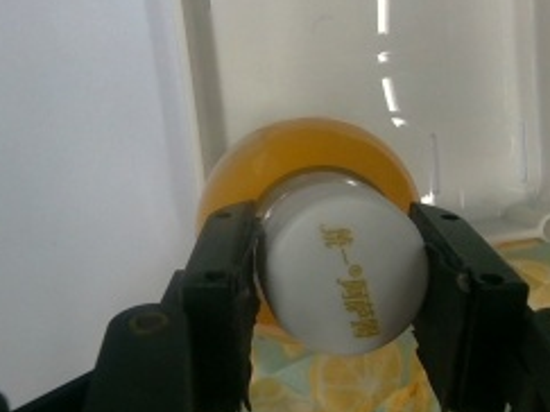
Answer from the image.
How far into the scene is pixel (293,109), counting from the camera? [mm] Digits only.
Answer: 275
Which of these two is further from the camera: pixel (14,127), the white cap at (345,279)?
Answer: pixel (14,127)
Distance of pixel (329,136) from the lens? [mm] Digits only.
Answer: 131
